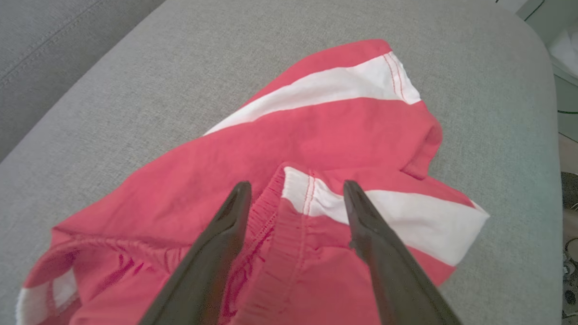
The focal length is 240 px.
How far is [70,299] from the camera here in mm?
123

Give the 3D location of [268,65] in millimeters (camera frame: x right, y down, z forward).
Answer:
(-19, -89, 218)

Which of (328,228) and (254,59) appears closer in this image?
(328,228)

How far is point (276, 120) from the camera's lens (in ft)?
0.483

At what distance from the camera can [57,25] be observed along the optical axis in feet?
0.936

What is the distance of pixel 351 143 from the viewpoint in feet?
0.473

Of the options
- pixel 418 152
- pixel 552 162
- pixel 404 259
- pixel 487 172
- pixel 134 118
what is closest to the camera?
pixel 404 259

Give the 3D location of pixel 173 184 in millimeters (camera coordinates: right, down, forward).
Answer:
(-71, 14, 146)

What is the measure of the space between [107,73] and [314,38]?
0.196 metres

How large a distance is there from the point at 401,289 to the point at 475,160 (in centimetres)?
21.1

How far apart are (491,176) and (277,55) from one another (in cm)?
23.0

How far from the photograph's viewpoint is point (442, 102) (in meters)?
0.229

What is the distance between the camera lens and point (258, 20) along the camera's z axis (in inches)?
9.62

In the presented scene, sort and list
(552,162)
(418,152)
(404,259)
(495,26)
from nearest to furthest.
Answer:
(404,259) < (418,152) < (552,162) < (495,26)

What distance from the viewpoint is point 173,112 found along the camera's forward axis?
7.53 inches

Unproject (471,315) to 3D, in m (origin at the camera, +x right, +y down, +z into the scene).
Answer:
(0.134, 0.112, 0.159)

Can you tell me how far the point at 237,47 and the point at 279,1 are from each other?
86mm

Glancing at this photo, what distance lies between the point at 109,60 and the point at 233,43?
0.382ft

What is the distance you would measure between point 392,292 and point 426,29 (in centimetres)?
31.8

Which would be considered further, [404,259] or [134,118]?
[134,118]

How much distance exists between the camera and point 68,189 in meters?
0.163

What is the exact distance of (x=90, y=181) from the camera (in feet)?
0.543
